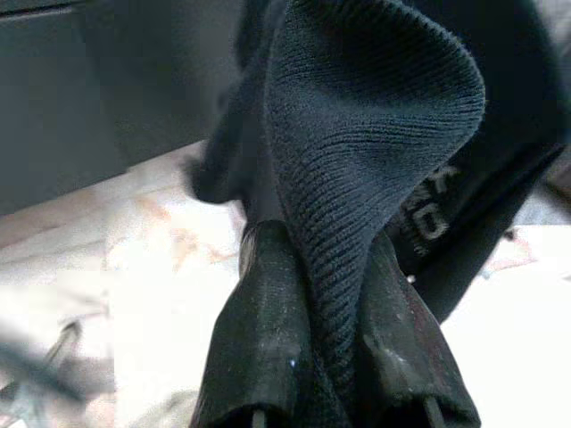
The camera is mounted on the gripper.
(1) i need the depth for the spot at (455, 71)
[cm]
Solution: 7.3 cm
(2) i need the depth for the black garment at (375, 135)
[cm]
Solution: 7.4 cm
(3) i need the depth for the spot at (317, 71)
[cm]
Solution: 8.1 cm
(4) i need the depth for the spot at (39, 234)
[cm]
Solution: 88.0 cm
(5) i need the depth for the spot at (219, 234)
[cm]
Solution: 93.5 cm
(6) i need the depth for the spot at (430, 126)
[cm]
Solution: 7.6 cm
